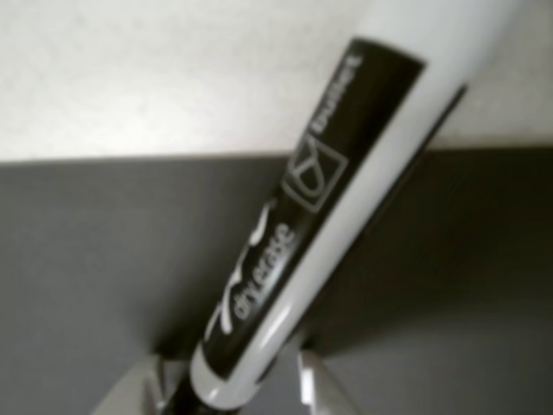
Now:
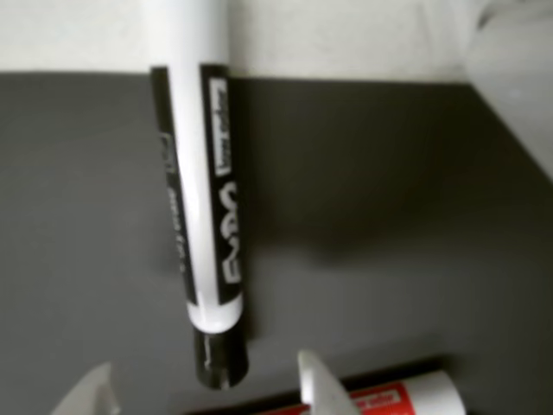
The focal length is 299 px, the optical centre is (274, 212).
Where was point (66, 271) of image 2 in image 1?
[80, 372]
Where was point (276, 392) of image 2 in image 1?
out of view
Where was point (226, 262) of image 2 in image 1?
moved
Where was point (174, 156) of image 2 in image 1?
moved
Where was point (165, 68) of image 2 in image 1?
moved
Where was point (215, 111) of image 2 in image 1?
moved
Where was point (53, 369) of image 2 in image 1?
out of view
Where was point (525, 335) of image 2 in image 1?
out of view
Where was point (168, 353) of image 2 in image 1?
out of view
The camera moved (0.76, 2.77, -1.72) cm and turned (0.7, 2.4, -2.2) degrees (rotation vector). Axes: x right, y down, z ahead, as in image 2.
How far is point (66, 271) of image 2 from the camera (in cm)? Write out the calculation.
Match in image 1: (80, 372)
Lens distortion: small
With the camera's turn undone = (80, 372) rotated by (-0.7, -2.4, 2.2) degrees = (54, 373)
Shift in y = 373 - 271 = 102 px
Pixels from centre = 373 - 212 = 161 px
Depth = (focal length * move down - pixels from centre * move ahead) / shift = (299 * 2.77 - 161 * (-1.72)) / 102 = (828.23 - (-276.92)) / 102 = 1105.15 / 102 = 10.8 cm
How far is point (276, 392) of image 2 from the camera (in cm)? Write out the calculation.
Match in image 1: out of view, so can't triangulate
Estimated depth: about 13.6 cm
